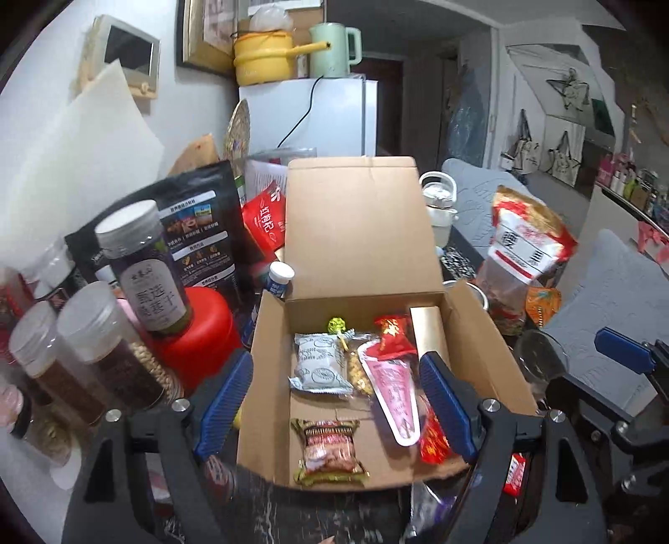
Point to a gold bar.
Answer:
[427, 327]

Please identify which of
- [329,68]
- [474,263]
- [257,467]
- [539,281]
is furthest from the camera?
[539,281]

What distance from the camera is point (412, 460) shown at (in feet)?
0.80

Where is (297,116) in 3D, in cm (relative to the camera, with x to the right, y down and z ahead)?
(-13.0, -59.8, 77.5)

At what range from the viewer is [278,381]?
10.05 inches

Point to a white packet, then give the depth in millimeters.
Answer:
(318, 364), 308 millimeters

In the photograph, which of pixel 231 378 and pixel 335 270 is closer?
pixel 231 378

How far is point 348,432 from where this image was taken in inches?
9.49

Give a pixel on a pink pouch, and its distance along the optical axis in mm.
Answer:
(395,393), 274 mm

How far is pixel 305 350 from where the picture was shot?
330mm

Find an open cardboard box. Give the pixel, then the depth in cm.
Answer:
[268,335], 27.6 cm

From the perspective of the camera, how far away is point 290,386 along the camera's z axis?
32.2 centimetres

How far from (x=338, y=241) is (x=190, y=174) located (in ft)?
0.73

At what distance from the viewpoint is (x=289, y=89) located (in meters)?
0.71

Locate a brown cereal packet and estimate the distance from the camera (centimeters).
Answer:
(330, 446), 22.4 centimeters

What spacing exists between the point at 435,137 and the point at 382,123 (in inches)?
37.66

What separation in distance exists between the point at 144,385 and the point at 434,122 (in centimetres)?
336.6

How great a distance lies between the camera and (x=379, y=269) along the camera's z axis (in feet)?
1.18

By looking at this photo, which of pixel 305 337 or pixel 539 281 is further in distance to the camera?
pixel 539 281

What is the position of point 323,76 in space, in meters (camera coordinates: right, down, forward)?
(-0.035, -0.737, 0.701)

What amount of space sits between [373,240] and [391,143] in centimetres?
365.7

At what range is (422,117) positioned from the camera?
265.0cm
